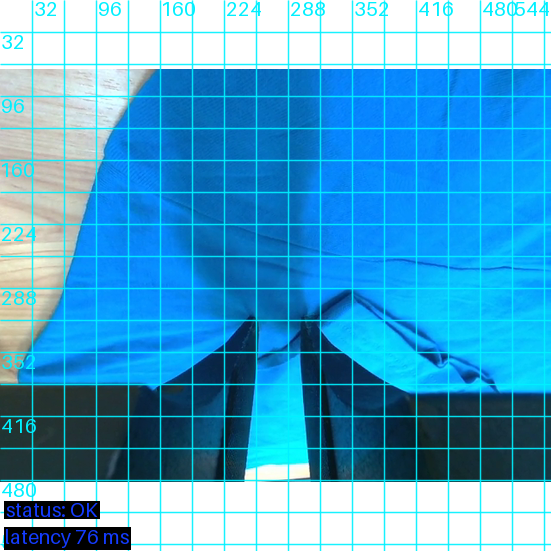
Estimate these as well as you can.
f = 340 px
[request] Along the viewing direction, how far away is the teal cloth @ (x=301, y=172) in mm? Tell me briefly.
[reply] 95 mm or so.
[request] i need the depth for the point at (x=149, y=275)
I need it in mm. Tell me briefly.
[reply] Approximately 120 mm.
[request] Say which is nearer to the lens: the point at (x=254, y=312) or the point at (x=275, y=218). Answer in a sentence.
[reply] That's the point at (x=275, y=218).
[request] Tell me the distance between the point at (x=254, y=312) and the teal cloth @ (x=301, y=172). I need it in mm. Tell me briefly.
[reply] Roughly 66 mm in a straight line.
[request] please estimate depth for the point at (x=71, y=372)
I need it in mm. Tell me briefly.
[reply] Estimated at 160 mm.
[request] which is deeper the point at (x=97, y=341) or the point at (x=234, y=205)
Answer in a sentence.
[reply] The point at (x=97, y=341) is farther.
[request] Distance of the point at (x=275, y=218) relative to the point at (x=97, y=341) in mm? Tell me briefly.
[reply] Looks like 99 mm.
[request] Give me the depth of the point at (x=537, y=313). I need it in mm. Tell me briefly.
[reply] Somewhere near 167 mm.
